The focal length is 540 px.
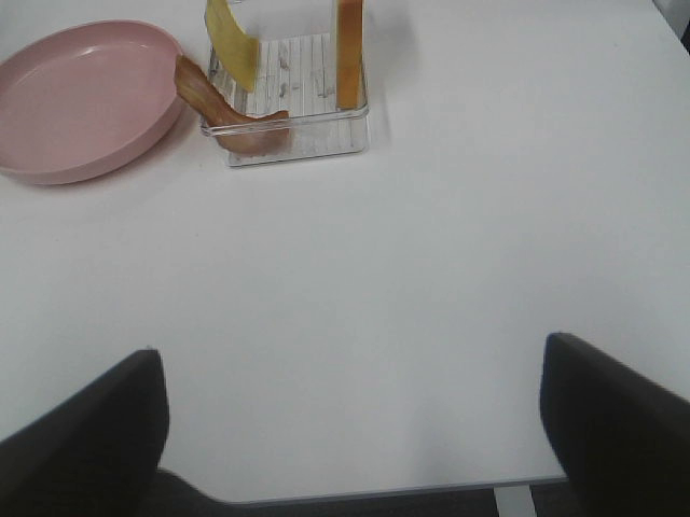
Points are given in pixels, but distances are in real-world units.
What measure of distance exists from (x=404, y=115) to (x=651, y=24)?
243 mm

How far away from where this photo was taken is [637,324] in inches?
13.23

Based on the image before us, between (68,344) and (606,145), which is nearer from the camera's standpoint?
(68,344)

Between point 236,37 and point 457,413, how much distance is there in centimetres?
38.7

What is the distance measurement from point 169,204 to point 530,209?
0.28 meters

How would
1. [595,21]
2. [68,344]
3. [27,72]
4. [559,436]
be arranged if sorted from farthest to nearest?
[27,72] > [595,21] > [68,344] > [559,436]

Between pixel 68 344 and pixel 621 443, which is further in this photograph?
pixel 68 344

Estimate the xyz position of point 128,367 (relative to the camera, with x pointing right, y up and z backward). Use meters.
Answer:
(-0.042, -0.025, -0.104)

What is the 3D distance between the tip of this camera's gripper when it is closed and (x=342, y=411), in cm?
21.9

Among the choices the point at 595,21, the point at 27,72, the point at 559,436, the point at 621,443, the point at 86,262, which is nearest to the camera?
the point at 621,443

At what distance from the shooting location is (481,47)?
50.2cm

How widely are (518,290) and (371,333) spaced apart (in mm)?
101

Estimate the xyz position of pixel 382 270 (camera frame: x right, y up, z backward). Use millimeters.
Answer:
(26, -22, -379)

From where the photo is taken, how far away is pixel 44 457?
7.6 cm

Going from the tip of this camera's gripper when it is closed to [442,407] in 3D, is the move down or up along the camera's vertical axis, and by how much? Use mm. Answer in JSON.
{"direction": "down", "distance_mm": 69}

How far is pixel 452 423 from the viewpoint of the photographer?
315 mm

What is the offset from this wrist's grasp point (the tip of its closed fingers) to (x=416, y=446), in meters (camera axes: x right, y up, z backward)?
(0.041, -0.087, -0.190)

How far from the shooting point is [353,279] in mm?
378

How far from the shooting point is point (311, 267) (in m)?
0.39

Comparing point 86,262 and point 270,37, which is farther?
point 270,37

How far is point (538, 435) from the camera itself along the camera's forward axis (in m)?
0.31

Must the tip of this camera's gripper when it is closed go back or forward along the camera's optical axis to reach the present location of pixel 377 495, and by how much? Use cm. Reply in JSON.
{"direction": "forward", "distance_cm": 18.0}

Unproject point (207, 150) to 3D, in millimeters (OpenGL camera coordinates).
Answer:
(-120, 78, -470)

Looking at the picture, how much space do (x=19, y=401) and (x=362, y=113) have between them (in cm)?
30.6

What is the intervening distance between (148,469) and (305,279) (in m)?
0.28

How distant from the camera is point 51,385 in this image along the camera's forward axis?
0.36 meters

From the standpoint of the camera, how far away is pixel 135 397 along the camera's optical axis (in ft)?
0.34
